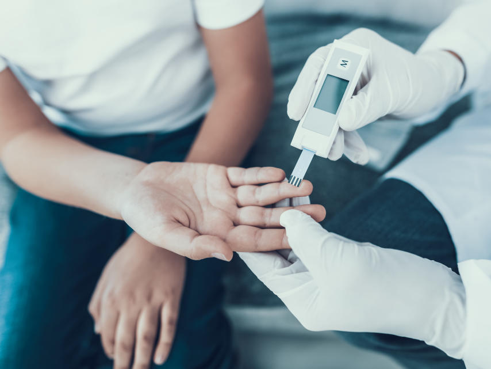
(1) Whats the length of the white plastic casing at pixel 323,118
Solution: 9.0 cm
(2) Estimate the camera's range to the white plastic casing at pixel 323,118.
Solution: 41.7 cm
